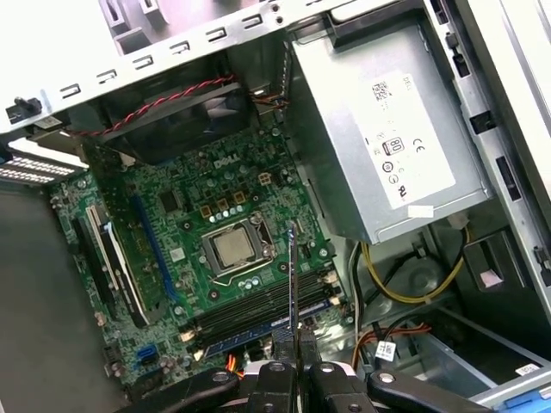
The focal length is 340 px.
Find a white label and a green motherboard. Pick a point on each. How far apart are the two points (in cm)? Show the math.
White label: at (408, 157), depth ≈ 20.6 cm
Green motherboard: at (178, 247), depth ≈ 34.4 cm
Offset across the image ≈ 19.0 cm
Depth offset = 34.4 − 20.6 = 13.8 cm
Total distance = √(offset across the image² + depth offset²) = √(19.0² + 13.8²) = 23.5 cm
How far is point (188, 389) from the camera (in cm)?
9.7
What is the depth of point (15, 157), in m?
0.256
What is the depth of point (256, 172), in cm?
34.7
